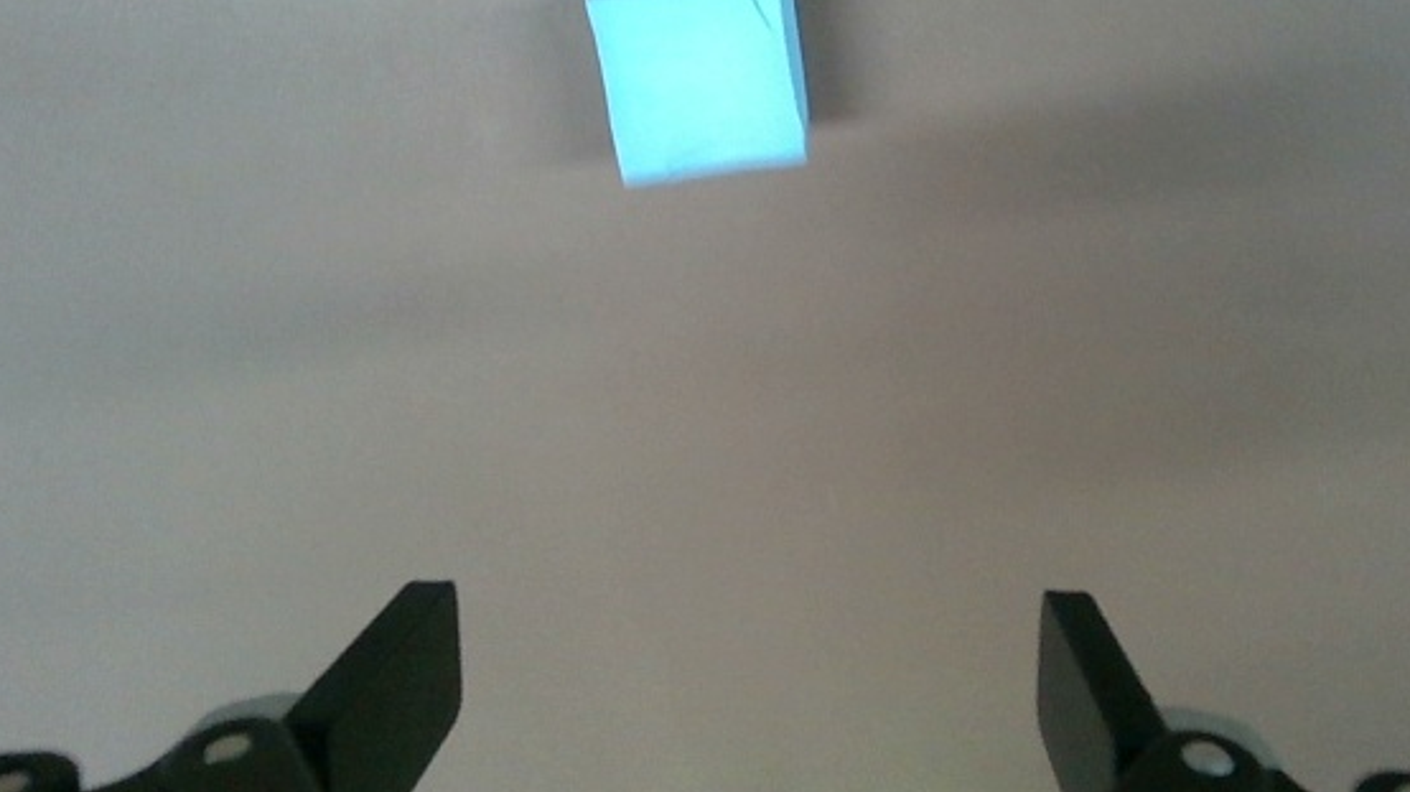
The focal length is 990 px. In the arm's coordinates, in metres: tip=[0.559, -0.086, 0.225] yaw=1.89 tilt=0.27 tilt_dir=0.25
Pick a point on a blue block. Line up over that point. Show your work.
Blue block: pixel (698, 47)
Where the gripper would land: (793, 223)
Offset right in the picture: about -0.025 m
Offset up in the picture: about 0.076 m
Picture right, in the arm's axes = (cos(yaw), sin(yaw)) = (cos(1.89), sin(1.89)) = (-0.314, 0.949)
Picture up, in the arm's axes = (-sin(yaw), cos(yaw)) = (-0.949, -0.314)
Move = offset right * picture right + offset up * picture up = -0.025 * (-0.314, 0.949) + 0.076 * (-0.949, -0.314) = (-0.064, -0.048) m
Goal = tip + move = (0.559, -0.086) + (-0.064, -0.048) = (0.495, -0.134) m
Distance to move = sqrt((-0.064)^2 + (-0.048)^2) = 0.080 m
Lined up before moving (within 0.02 m)? 0.080 >= 0.02, so no
